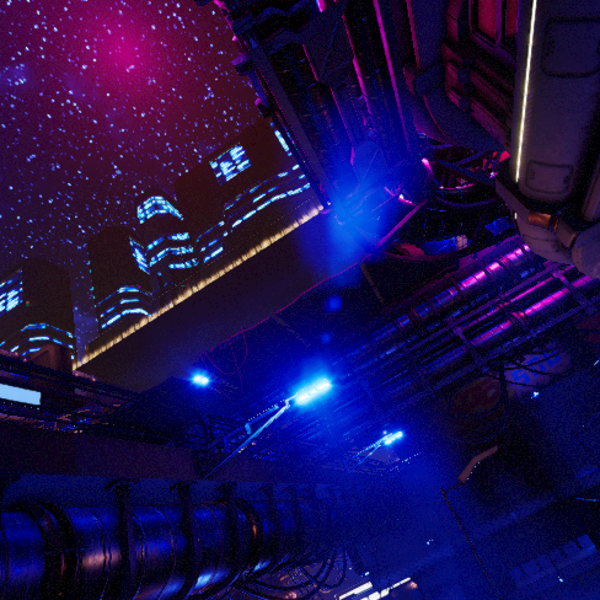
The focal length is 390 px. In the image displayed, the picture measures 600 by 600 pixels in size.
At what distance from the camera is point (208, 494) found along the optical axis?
934 centimetres

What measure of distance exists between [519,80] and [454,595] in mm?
28880

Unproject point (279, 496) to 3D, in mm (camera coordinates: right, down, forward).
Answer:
(-628, 6495, 12668)

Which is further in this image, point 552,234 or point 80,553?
point 552,234

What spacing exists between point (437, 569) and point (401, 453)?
25.5 ft

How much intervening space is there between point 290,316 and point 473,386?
61.8ft

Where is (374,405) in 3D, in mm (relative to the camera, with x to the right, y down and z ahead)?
(3503, 4923, 17756)

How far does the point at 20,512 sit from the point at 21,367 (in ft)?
6.91

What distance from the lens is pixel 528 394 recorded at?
2715 cm

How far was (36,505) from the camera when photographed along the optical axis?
5.60 meters

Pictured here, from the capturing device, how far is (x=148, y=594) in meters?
6.34

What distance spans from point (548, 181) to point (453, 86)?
3.79 metres

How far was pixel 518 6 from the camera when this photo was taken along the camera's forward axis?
19.8ft

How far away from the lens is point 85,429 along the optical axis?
18.5 metres

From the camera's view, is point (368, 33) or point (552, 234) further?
point (368, 33)

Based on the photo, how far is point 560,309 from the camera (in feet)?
54.1

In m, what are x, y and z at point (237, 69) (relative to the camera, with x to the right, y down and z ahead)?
(-0.97, -3.71, 6.74)

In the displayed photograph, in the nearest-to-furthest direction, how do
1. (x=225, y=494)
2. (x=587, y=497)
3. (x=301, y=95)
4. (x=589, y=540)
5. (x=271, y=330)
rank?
(x=301, y=95) → (x=225, y=494) → (x=271, y=330) → (x=589, y=540) → (x=587, y=497)

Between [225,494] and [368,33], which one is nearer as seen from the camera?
[368,33]

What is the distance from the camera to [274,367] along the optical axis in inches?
799

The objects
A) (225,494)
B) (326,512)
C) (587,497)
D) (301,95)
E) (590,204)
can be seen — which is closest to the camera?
(590,204)

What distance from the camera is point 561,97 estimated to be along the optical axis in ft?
14.3

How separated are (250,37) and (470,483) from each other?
27765mm
